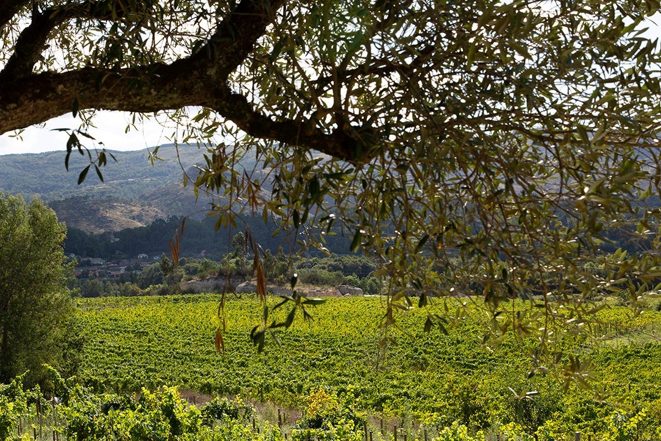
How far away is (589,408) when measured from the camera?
1065 inches

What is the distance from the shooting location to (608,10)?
3.55 meters

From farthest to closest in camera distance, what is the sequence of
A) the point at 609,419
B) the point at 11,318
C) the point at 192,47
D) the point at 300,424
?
the point at 11,318 → the point at 300,424 → the point at 609,419 → the point at 192,47

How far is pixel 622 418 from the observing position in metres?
14.2

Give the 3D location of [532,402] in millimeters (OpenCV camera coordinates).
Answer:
(7074, 6430, 23571)

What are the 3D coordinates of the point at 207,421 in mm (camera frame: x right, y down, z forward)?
(-3239, 5294, 17086)

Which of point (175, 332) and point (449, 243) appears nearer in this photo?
point (449, 243)

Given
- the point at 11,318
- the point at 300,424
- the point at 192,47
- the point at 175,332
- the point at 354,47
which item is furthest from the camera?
the point at 175,332

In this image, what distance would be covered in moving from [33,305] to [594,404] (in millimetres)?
25333

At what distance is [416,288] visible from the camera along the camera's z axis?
3613 millimetres

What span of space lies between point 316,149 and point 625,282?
1706 millimetres

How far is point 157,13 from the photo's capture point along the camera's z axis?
3658 mm

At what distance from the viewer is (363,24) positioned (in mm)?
2826

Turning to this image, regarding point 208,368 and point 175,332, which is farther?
point 175,332

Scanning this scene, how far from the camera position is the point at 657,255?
3.07 meters

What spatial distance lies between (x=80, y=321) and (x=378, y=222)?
41683 millimetres

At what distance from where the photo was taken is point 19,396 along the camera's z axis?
1481 cm

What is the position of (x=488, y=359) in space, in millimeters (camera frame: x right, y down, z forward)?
(10502, 9320, 44760)

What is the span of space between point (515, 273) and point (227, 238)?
1.35m

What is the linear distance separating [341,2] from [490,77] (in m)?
0.78

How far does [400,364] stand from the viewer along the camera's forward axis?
4204 centimetres

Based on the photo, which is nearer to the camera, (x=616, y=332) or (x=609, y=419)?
(x=616, y=332)

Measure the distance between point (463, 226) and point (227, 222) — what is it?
1.16m
